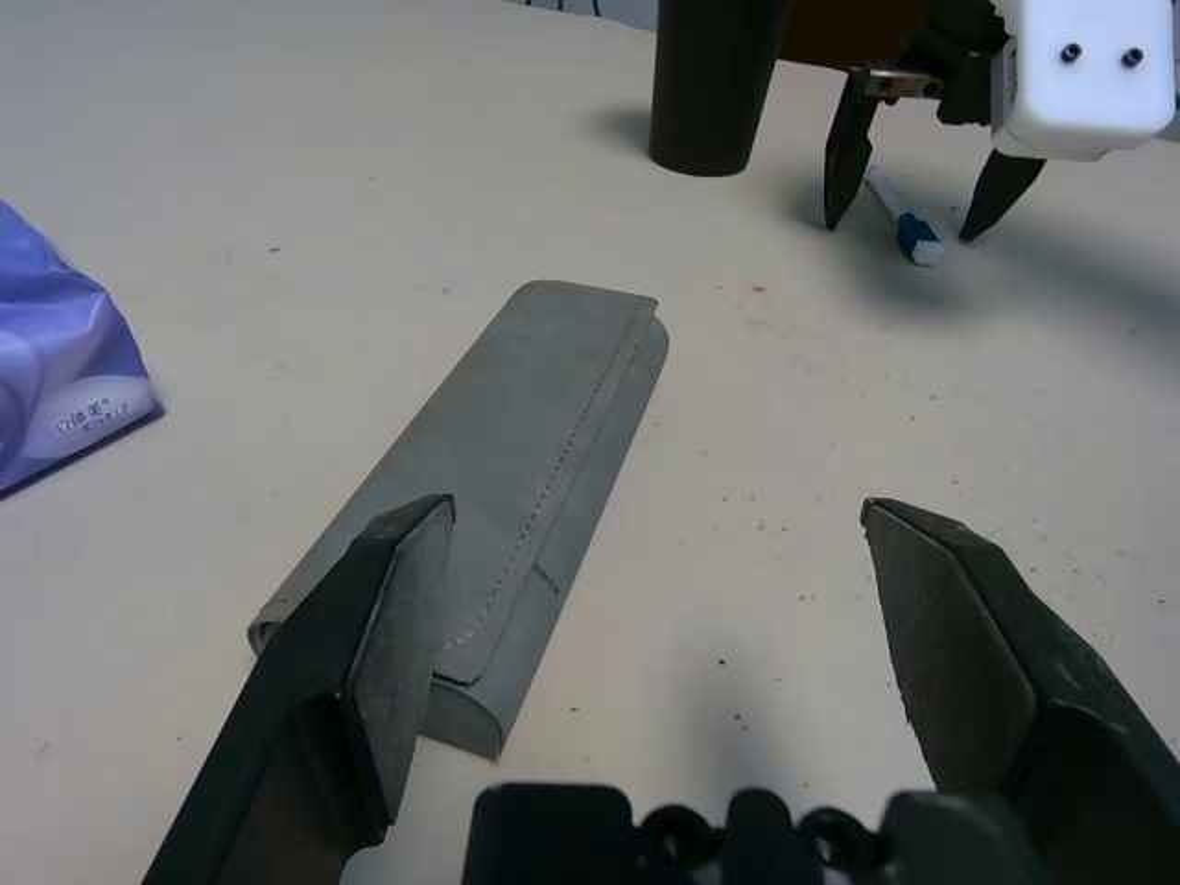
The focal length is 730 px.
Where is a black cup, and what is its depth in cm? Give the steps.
Location: (719, 47)
Endpoints: (656, 81), (766, 89)
Apparent size = √((766 - 656)² + (89 - 81)²) = 110 px
Physical size ≈ 6.0 cm
Distance = focal length × physical size / apparent size = 730 × 6.0 / 110 = 39.8 cm
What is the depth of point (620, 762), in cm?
15.7
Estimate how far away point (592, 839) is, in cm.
5.6
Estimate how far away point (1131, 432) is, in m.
0.261
